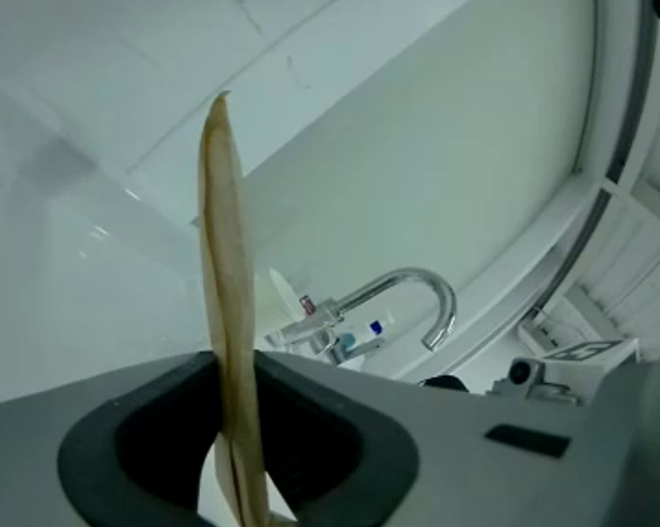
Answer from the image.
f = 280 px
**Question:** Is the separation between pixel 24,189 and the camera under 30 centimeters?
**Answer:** Yep.

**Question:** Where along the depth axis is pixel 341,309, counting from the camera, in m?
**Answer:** 0.459 meters.

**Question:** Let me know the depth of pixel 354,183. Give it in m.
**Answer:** 0.608 meters.

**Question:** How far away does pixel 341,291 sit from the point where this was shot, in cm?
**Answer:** 88.6 centimeters.

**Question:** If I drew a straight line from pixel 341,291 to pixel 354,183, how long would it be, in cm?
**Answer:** 37.8 centimeters.

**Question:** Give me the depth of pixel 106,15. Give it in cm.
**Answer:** 11.5 centimeters.

